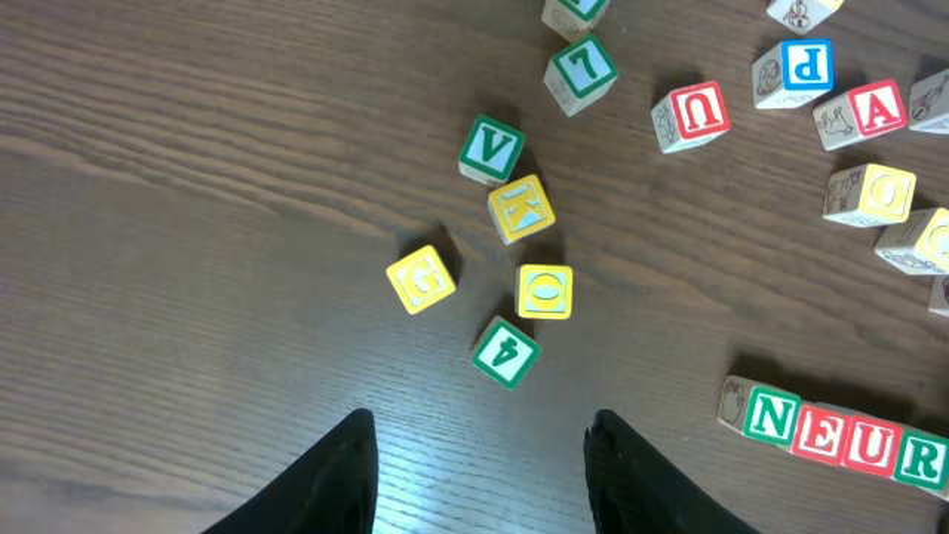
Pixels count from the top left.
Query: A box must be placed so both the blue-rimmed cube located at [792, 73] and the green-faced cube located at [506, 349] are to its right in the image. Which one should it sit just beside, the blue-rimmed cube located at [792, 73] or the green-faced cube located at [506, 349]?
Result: The green-faced cube
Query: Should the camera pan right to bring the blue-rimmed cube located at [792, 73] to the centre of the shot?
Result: Yes
